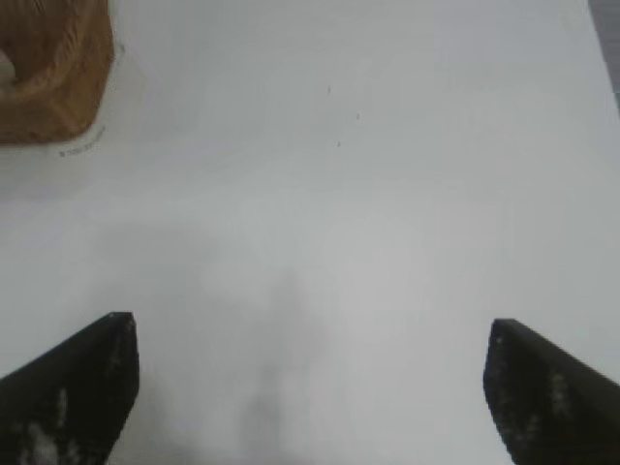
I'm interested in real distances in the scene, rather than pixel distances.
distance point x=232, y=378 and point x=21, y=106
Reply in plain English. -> roughly 27.0 centimetres
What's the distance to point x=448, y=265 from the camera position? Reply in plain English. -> Depth: 38.2 centimetres.
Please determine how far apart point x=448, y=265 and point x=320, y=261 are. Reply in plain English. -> Straight line: 9.8 centimetres.
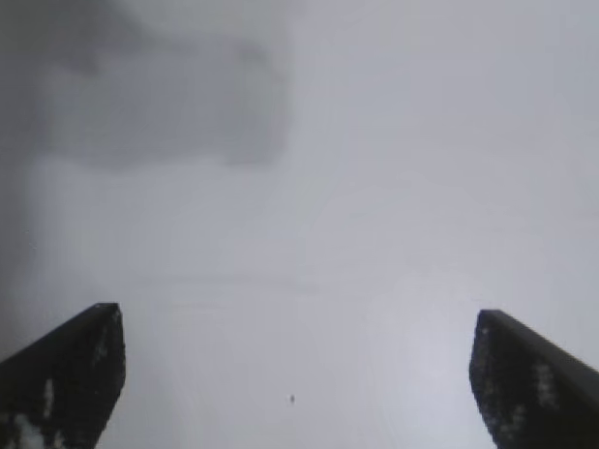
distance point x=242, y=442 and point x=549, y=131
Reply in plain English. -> roughly 22.5 centimetres
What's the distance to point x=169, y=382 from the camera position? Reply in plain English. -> Depth: 25.6 centimetres.
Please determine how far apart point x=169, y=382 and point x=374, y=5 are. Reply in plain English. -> Straight line: 22.1 centimetres.
